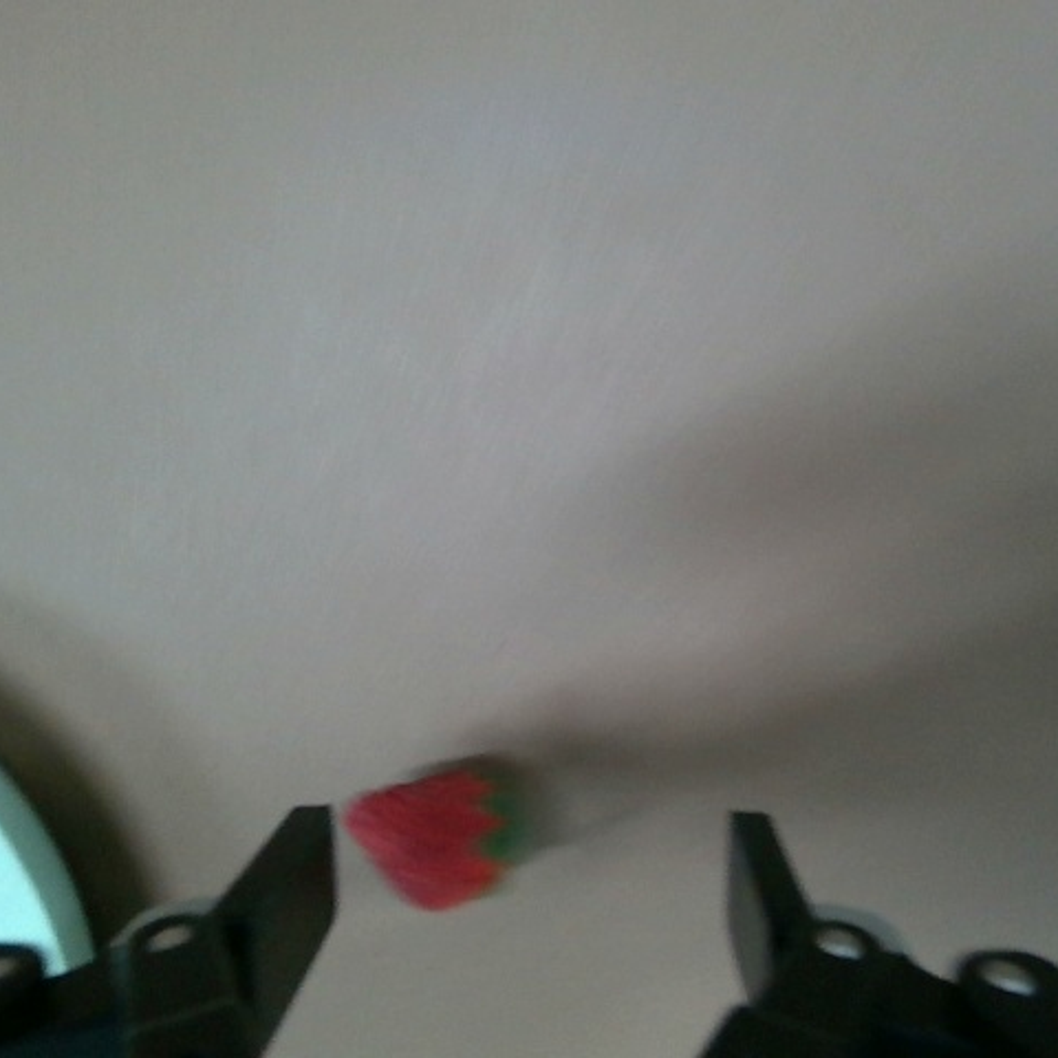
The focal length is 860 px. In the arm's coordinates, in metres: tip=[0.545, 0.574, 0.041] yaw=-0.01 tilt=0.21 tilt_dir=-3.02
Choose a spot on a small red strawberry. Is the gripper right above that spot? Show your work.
Small red strawberry: at (433, 836)
Where the gripper would land: (581, 754)
Offset right in the image ≈ -0.025 m
Offset up in the image ≈ -0.006 m
Image right, in the arm's axes = (cos(yaw), sin(yaw)) = (cos(-0.01), sin(-0.01)) = (1.000, -0.010)
Image up, in the arm's axes = (-sin(yaw), cos(yaw)) = (0.010, 1.000)
Move = offset right * image right + offset up * image up = -0.025 * (1.000, -0.010) + (-0.006) * (0.010, 1.000) = (-0.025, -0.006) m
New position = tip + move = (0.545, 0.574) + (-0.025, -0.006) = (0.520, 0.568) m
Length of the move = sqrt((-0.025)^2 + (-0.006)^2) = 0.026 m
Lined up (within 0.02 m)? 0.026 >= 0.02, so no
